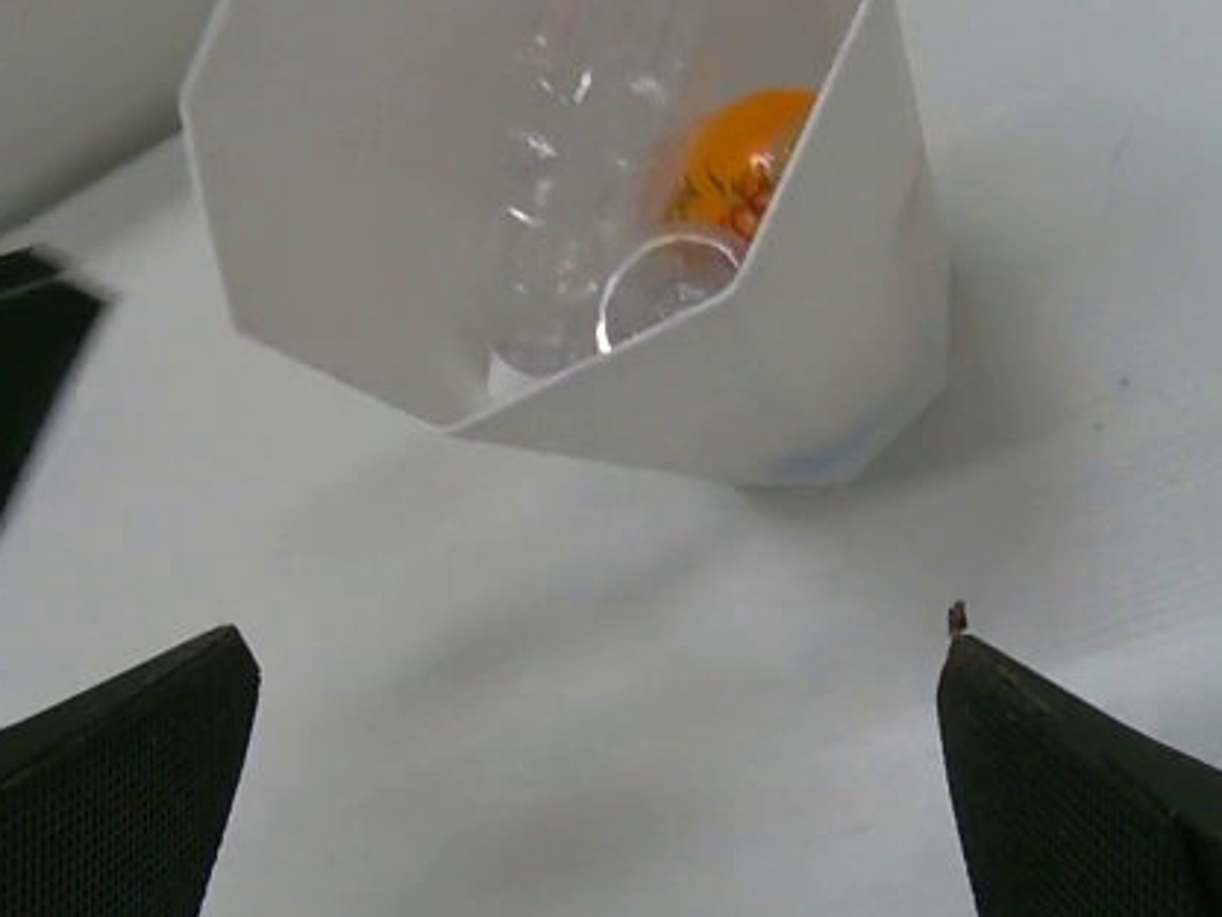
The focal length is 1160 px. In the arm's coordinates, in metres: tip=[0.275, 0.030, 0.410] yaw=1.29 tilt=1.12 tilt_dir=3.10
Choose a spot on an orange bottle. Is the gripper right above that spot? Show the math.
Orange bottle: pixel (735, 160)
Spot straight below the gripper: (1020, 706)
Offset right in the image ≈ -0.054 m
Offset up in the image ≈ 0.172 m
Image right, in the arm's axes = (cos(yaw), sin(yaw)) = (cos(1.29), sin(1.29)) = (0.277, 0.961)
Image up, in the arm's axes = (-sin(yaw), cos(yaw)) = (-0.961, 0.277)
Move = offset right × image right + offset up × image up = -0.054 × (0.277, 0.961) + 0.172 × (-0.961, 0.277) = (-0.180, -0.004) m
Target = tip + move = (0.275, 0.030) + (-0.180, -0.004) = (0.095, 0.026) m
Distance to move = √((-0.180)² + (-0.004)²) = 0.180 m
Lined up (within 0.02 m)? 0.180 ≥ 0.02, so no
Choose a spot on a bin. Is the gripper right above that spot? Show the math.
Bin: pixel (803, 362)
Spot straight below the gripper: (1020, 706)
Offset right in the image ≈ -0.029 m
Offset up in the image ≈ 0.097 m
Image right, in the arm's axes = (cos(yaw), sin(yaw)) = (cos(1.29), sin(1.29)) = (0.277, 0.961)
Image up, in the arm's axes = (-sin(yaw), cos(yaw)) = (-0.961, 0.277)
Move = offset right × image right + offset up × image up = -0.029 × (0.277, 0.961) + 0.097 × (-0.961, 0.277) = (-0.101, -0.001) m
Target = tip + move = (0.275, 0.030) + (-0.101, -0.001) = (0.174, 0.029) m
Distance to move = √((-0.101)² + (-0.001)²) = 0.101 m
Lined up (within 0.02 m)? 0.101 ≥ 0.02, so no
